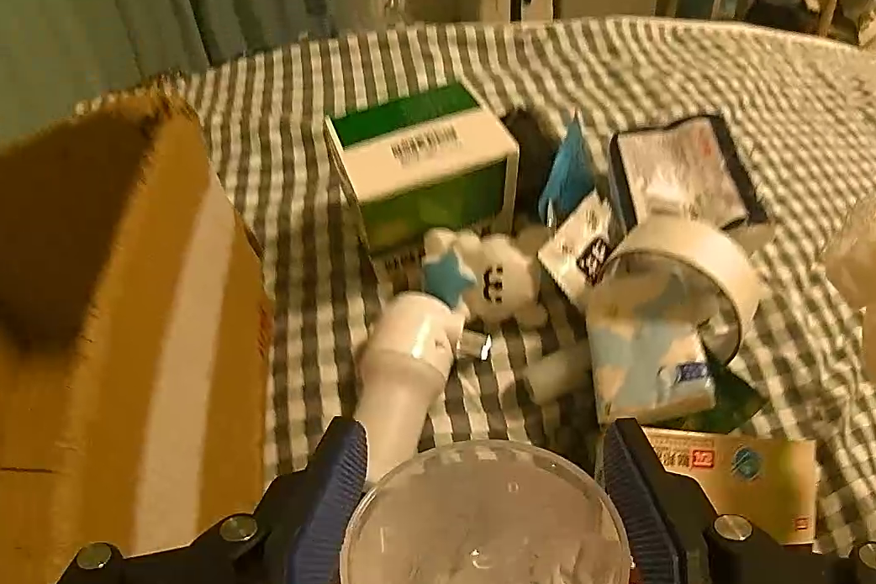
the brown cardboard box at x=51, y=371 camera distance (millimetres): 250
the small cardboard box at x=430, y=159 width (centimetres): 9.2
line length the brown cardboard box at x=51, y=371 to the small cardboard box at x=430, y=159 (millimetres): 282
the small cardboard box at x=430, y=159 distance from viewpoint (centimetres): 25.7
